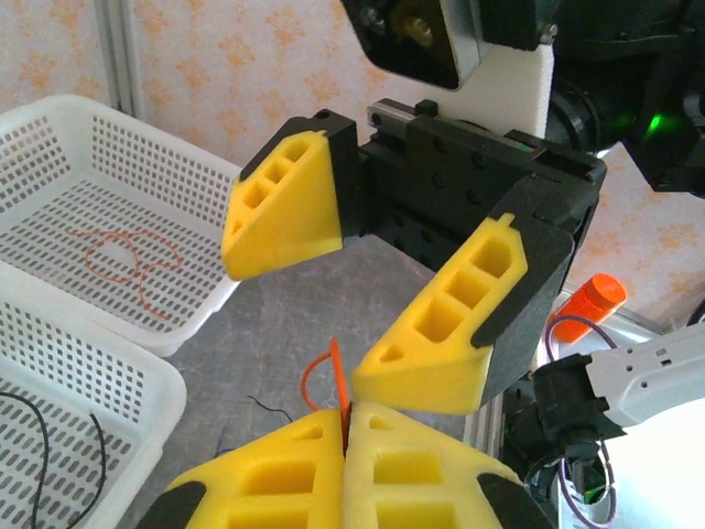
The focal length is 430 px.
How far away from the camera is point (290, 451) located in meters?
0.071

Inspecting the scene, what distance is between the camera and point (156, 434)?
13.08 inches

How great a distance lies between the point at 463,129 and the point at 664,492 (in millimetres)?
619

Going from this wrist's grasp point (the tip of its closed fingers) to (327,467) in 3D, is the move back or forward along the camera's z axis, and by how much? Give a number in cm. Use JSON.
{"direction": "back", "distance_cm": 2.7}

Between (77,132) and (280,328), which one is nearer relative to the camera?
(280,328)

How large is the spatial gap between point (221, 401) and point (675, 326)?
75.9 cm

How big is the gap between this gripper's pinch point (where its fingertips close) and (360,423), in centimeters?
1.5

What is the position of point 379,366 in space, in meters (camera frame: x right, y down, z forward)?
(0.009, 0.027, 0.117)

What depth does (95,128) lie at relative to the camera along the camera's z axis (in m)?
0.578

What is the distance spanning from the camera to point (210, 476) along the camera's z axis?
0.207ft

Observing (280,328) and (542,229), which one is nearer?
(542,229)

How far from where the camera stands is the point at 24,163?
0.536 metres

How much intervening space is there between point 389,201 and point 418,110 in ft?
0.135

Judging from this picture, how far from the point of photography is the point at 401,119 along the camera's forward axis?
17.3 centimetres

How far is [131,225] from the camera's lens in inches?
22.77

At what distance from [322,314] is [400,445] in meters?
0.506

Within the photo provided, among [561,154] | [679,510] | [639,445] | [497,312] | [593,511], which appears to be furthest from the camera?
[639,445]

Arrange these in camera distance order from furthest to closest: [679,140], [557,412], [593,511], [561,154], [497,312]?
[593,511] → [557,412] → [679,140] → [561,154] → [497,312]

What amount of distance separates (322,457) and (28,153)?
635 millimetres

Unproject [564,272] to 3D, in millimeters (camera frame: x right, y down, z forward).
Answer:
(60, 2, 119)

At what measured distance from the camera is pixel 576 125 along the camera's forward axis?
17.8 cm

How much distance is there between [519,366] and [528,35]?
0.319ft

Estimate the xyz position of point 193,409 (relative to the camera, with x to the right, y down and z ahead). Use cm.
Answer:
(-16.2, 15.1, 45.4)

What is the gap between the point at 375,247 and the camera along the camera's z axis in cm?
68.4

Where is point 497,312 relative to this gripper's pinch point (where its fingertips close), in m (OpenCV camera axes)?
(0.038, -0.022, 0.020)

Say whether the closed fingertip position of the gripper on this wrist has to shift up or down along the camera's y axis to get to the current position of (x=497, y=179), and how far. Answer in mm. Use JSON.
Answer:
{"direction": "up", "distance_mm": 64}
